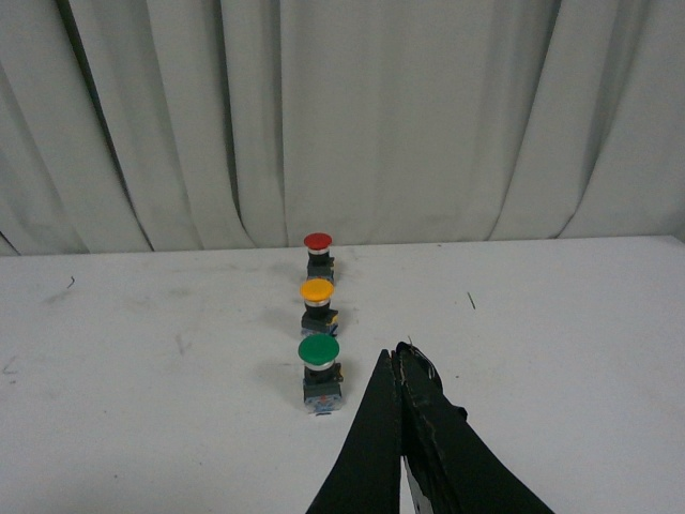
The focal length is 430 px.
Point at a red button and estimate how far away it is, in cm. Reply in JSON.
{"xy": [317, 241], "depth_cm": 57.1}
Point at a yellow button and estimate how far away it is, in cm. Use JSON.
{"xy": [317, 289], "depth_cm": 48.1}
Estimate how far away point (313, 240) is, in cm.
57.4
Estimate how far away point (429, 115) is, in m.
0.570
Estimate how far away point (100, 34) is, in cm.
50.6
